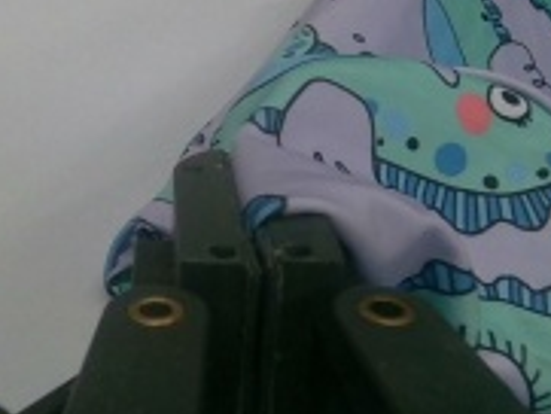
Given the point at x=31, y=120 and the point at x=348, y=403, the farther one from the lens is the point at x=31, y=120.
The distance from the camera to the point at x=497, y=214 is 106mm.
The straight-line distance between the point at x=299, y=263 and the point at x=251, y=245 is 11mm.
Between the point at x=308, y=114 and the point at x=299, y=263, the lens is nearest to the point at x=299, y=263.
